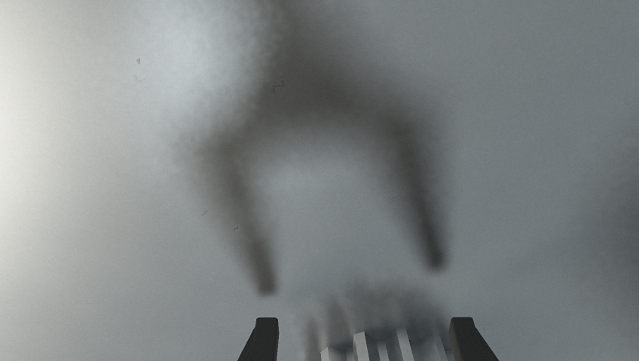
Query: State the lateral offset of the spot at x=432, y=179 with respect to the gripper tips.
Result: 16 mm right.
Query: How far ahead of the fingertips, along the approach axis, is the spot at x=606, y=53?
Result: 11 mm.
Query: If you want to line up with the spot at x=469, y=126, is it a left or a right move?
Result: Right.
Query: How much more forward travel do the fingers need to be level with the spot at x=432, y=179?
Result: 9 mm.
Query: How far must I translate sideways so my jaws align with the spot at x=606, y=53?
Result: 50 mm right.
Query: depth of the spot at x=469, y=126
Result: 127 mm.
